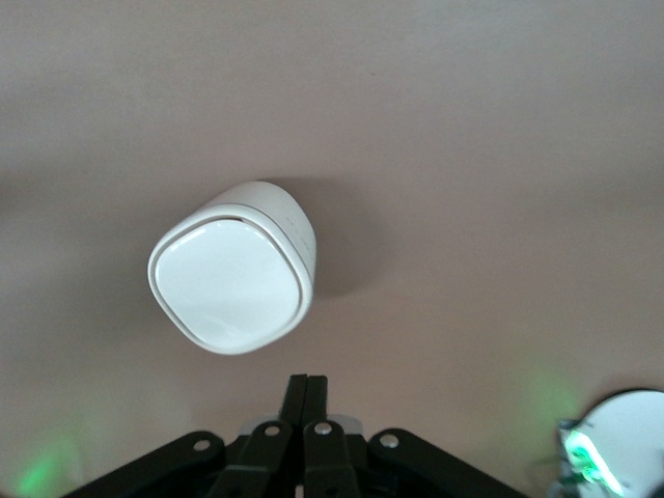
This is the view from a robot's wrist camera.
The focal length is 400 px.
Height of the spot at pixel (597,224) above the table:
0cm
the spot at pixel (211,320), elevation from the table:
14cm
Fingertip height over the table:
31cm
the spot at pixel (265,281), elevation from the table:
14cm
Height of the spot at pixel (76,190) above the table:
0cm
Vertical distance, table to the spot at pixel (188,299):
14cm
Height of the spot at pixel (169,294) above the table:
14cm
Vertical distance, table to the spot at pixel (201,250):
14cm
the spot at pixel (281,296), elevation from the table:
14cm
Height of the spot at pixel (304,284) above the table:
13cm
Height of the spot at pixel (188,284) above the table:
14cm
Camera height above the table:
43cm
